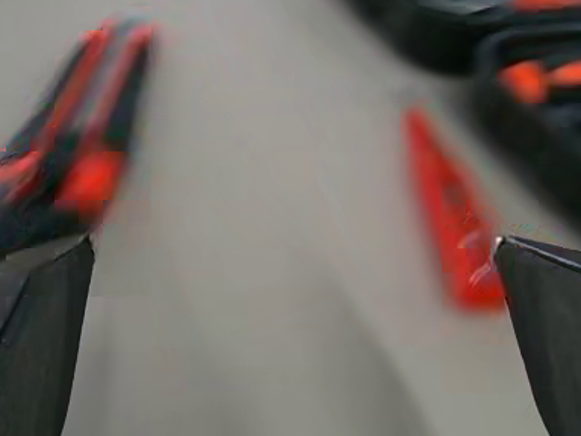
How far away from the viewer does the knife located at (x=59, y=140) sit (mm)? roughly 180 millimeters
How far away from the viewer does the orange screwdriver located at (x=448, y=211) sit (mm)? roughly 184 millimeters
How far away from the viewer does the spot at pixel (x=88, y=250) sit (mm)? roughly 101 millimeters
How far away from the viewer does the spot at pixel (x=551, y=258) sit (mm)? roughly 90 millimeters
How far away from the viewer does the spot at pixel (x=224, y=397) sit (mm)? roughly 135 millimeters
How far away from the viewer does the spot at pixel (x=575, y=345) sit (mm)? roughly 82 millimeters
